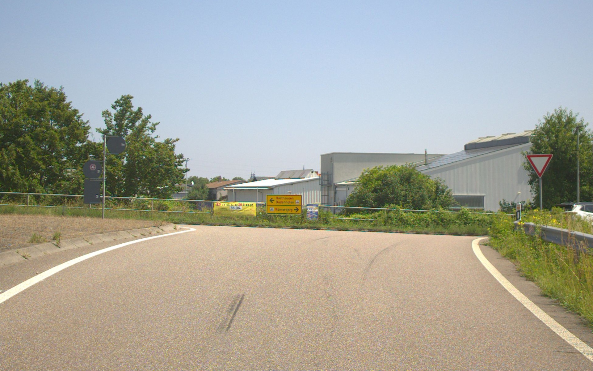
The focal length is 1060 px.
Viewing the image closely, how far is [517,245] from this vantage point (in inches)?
917

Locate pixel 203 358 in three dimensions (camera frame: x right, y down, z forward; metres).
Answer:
(-0.72, 1.38, 8.29)

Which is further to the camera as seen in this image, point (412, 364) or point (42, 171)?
point (42, 171)

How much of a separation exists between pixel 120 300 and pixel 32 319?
1.52m

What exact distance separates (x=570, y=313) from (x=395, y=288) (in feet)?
7.96

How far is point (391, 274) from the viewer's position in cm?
1560

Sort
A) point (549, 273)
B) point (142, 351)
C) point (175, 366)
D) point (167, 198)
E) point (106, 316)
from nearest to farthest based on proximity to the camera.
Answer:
point (175, 366)
point (142, 351)
point (106, 316)
point (549, 273)
point (167, 198)

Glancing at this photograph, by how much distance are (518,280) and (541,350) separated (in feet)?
21.6

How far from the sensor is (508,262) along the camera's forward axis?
19516mm

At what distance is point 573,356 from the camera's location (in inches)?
358

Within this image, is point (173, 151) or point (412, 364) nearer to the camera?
point (412, 364)

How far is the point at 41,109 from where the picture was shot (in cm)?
5487

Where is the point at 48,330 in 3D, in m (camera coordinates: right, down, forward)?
(-2.17, 1.31, 9.35)

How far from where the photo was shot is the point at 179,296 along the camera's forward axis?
38.9 ft

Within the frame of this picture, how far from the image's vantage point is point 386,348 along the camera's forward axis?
9.01 meters

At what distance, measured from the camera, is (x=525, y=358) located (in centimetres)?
881

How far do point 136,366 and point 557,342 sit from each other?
410 cm

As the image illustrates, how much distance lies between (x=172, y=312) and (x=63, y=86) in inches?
1842

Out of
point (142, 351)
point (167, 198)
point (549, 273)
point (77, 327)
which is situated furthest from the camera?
point (167, 198)

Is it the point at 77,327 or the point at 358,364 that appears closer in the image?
the point at 358,364

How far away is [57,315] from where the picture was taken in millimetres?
10297

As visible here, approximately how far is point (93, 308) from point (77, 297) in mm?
1000

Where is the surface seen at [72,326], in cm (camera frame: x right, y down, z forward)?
(-202, 130, 963)
